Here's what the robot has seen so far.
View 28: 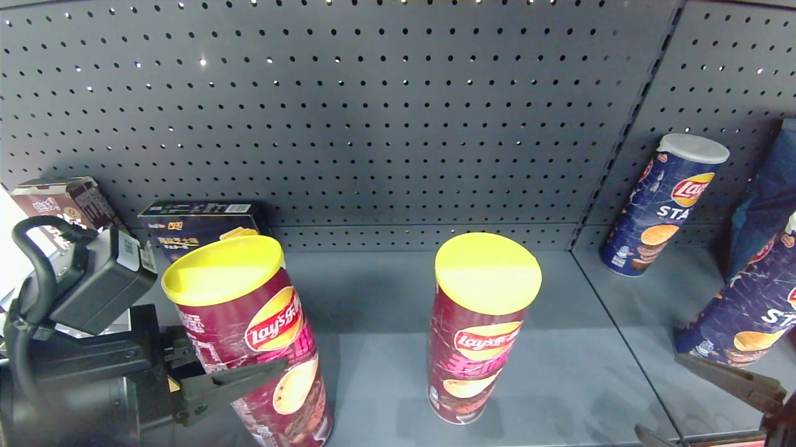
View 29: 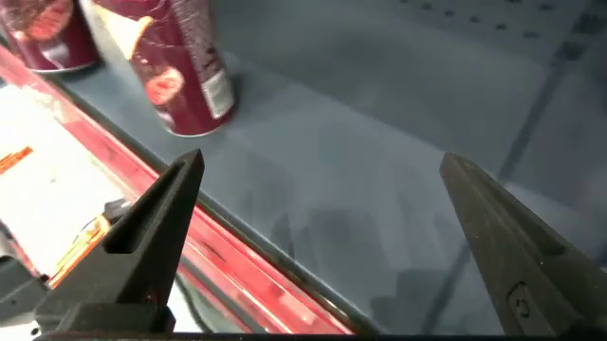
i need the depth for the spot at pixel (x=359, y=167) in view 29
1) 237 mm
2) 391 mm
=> 1
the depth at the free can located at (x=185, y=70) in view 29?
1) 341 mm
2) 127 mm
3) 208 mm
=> 3
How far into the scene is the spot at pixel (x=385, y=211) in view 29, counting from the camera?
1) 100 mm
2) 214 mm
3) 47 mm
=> 2
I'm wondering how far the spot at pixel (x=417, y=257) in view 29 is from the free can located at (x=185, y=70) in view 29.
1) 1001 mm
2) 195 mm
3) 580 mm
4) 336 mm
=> 2
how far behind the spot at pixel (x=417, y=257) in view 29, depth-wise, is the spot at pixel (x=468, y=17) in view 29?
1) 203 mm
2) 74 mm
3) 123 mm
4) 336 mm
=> 3
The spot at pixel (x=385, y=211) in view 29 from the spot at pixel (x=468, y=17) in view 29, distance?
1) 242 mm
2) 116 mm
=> 1
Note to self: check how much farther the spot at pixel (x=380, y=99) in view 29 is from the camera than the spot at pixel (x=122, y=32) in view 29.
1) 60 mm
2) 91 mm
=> 2
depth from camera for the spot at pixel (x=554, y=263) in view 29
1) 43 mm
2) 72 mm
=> 2
